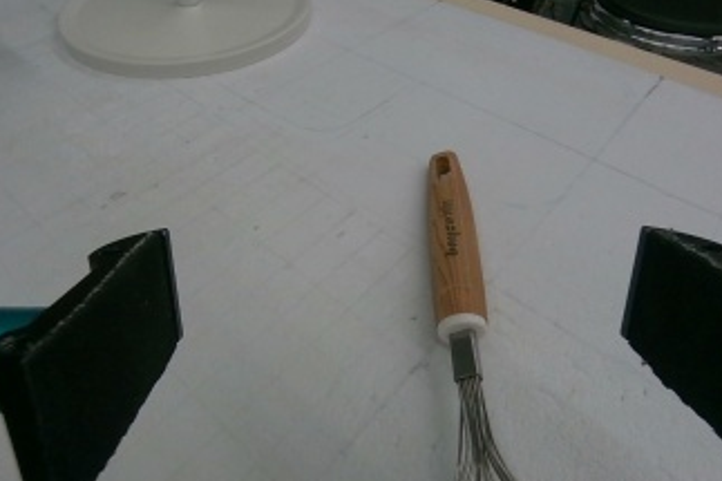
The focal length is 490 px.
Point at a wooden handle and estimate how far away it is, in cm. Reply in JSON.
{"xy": [459, 298], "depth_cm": 19.8}
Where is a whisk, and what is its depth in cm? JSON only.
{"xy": [488, 470], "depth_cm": 16.6}
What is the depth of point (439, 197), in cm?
24.7
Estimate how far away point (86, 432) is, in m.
0.063
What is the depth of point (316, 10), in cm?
43.2
